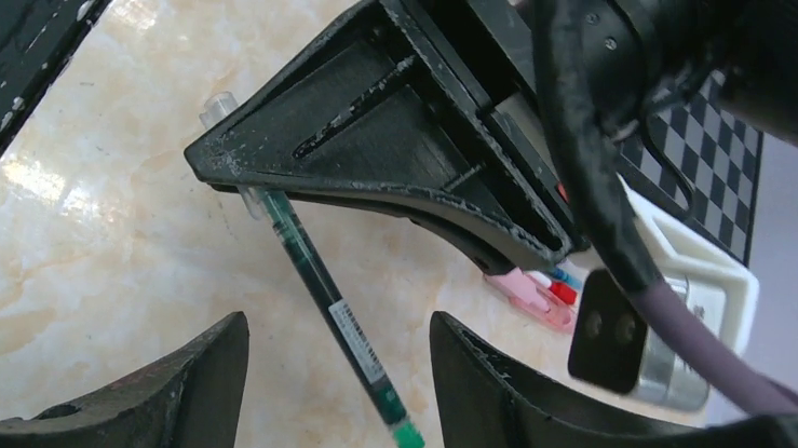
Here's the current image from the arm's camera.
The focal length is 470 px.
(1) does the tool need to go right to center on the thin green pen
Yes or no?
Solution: no
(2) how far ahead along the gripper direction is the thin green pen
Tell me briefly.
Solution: To be level with the thin green pen, the gripper must still advance 0.038 m.
